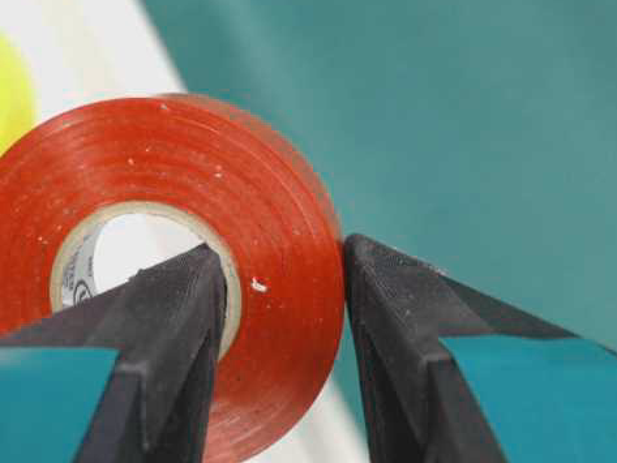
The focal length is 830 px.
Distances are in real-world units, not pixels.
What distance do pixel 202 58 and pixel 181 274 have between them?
12.0 cm

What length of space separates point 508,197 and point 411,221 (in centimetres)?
2.6

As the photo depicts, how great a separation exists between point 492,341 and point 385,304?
2.2cm

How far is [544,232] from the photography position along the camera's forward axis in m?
0.224

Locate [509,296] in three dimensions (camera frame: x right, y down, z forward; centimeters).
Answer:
(5.4, 1.8, 22.8)

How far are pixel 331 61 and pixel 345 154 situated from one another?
2.6 centimetres

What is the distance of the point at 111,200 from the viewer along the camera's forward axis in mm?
138

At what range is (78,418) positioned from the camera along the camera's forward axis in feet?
0.279

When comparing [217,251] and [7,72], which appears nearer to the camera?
[217,251]

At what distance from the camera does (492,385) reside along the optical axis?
0.307 ft

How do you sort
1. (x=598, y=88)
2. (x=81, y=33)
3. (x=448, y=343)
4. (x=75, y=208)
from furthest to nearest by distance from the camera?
(x=81, y=33), (x=598, y=88), (x=75, y=208), (x=448, y=343)

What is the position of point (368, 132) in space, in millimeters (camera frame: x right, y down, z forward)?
(17, -28, 232)

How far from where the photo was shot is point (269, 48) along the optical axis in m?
0.235

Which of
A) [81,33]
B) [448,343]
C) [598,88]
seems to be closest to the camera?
[448,343]

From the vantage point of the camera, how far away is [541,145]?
0.223 m

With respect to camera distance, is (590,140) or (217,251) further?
(590,140)

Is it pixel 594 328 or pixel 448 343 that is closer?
pixel 448 343

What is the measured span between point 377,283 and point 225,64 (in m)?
0.126

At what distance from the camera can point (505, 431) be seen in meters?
0.089

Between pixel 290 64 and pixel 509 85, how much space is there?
0.197 ft

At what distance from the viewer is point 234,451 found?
0.484 ft

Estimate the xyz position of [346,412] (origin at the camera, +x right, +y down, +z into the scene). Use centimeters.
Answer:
(1.1, 5.2, 23.8)

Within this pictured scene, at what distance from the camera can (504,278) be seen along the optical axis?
0.227m
